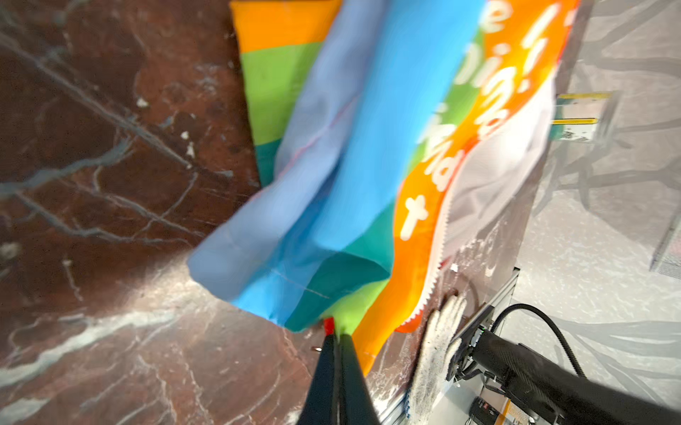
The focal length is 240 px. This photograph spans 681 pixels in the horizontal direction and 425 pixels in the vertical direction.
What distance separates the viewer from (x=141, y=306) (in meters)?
0.101

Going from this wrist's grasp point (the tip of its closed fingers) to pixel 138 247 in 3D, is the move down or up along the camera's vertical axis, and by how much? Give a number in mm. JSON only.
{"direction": "up", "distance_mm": 38}

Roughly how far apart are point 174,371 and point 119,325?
3.7 cm

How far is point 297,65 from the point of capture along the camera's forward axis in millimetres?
91

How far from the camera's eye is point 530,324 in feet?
2.258

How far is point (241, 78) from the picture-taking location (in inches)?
4.08

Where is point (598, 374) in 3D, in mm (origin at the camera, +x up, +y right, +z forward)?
(-377, 642, 591)

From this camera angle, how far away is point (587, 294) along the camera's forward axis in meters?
0.585

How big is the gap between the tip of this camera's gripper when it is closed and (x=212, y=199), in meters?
0.081

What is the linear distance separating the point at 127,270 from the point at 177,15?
3.63 inches

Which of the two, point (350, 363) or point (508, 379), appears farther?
point (508, 379)

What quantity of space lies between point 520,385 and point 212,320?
492mm

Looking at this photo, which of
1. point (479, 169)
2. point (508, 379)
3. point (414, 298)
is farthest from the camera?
point (508, 379)

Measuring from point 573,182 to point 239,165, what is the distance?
770 millimetres

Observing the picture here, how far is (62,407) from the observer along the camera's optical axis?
0.305 feet

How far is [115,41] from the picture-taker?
0.078m

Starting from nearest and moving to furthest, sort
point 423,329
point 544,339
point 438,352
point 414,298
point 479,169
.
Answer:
point 414,298, point 479,169, point 423,329, point 438,352, point 544,339

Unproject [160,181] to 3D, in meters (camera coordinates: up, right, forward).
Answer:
(0.011, -0.071, 0.095)

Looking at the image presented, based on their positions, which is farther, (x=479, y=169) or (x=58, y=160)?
(x=479, y=169)

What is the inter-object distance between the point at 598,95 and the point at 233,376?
645 millimetres

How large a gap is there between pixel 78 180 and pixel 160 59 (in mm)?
48

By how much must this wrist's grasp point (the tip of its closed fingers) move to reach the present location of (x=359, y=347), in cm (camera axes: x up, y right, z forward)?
(-2.1, 1.2, 4.1)

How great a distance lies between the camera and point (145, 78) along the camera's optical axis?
8.4cm

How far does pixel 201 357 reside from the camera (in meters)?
0.124

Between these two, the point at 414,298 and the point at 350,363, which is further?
the point at 414,298

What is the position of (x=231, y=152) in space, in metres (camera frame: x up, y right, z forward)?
(0.025, -0.049, 0.109)

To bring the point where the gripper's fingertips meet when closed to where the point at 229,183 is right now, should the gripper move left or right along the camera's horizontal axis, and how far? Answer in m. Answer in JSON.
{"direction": "left", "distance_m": 0.051}
